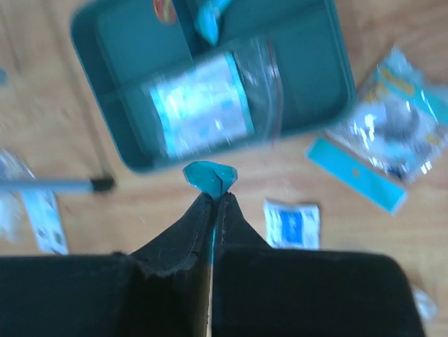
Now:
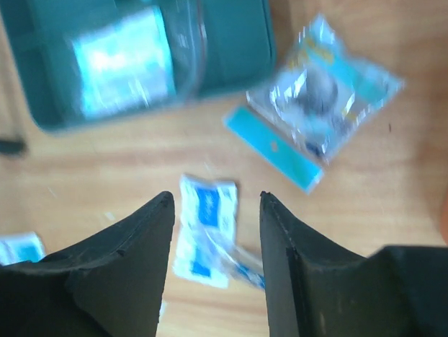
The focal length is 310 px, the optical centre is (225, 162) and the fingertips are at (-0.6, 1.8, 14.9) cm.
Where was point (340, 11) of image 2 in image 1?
[416, 37]
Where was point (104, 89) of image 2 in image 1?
[184, 131]
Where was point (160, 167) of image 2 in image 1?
[242, 194]
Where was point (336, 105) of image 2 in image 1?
[417, 132]
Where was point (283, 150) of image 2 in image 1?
[364, 175]
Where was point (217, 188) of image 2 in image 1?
[299, 210]
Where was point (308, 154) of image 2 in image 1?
[390, 177]
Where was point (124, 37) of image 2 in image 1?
[198, 82]
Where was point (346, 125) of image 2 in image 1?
[428, 149]
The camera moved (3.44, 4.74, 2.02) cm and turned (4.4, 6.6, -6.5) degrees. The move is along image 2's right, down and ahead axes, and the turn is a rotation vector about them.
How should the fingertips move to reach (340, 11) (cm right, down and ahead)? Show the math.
Match in image 1: (416, 37)
Lens distortion: small
With the camera's turn undone = (416, 37) rotated by (-4.4, -6.6, 6.5) degrees = (376, 89)
Parallax in y = 89 - 11 = 78 px
Pixels from centre = 89 - 162 = -73 px
Depth = (focal length · move down - pixels from centre · move ahead) / parallax = (310 · 4.74 - (-73) · 2.02) / 78 = (1469.4 - (-147.46)) / 78 = 1616.86 / 78 = 20.7 cm
Right of the camera ≈ 7.8 cm
Down from the camera ≈ -10.3 cm
Offset = (right, down, depth) - fingertips = (7.8, -10.3, 20.7) - (-0.6, 1.8, 14.9) = (8.4, -12.1, 5.8) cm
Between the fingers? no
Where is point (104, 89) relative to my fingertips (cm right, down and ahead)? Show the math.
Match in image 1: (184, 131)
Lens distortion: small
With the camera's turn undone = (184, 131) rotated by (-4.4, -6.6, 6.5) degrees = (150, 148)
Parallax in y = 148 - 89 = 59 px
Pixels from centre = 148 - 162 = -14 px
Depth = (focal length · move down - pixels from centre · move ahead) / parallax = (310 · 4.74 - (-14) · 2.02) / 59 = (1469.4 - (-28.28)) / 59 = 1497.68 / 59 = 25.4 cm
Right of the camera = (x - centre x) · depth / focal length = (104 - 225) · 25.4 / 310 = -9.9 cm
Down from the camera = (y - centre y) · depth / focal length = (89 - 162) · 25.4 / 310 = -6.0 cm
Offset = (right, down, depth) - fingertips = (-9.9, -6.0, 25.4) - (-0.6, 1.8, 14.9) = (-9.3, -7.8, 10.5) cm
Between the fingers? no
